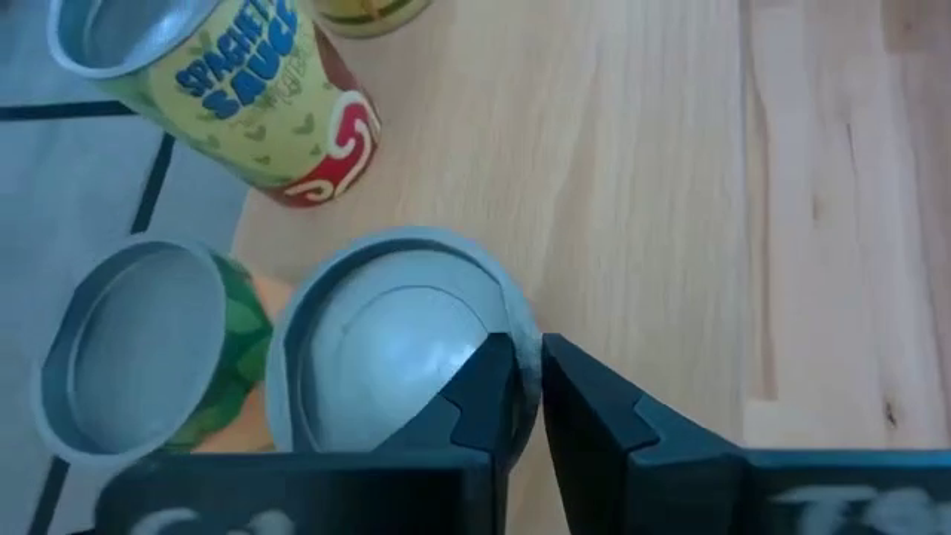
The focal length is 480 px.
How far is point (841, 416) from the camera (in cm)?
24.7
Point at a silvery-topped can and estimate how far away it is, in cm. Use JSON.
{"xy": [390, 354], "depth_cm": 11.2}
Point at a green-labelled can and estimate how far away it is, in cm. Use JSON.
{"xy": [140, 349], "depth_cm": 13.8}
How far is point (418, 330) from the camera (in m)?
0.112
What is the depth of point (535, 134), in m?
0.175
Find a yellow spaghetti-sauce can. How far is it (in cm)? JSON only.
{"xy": [253, 88], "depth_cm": 13.6}
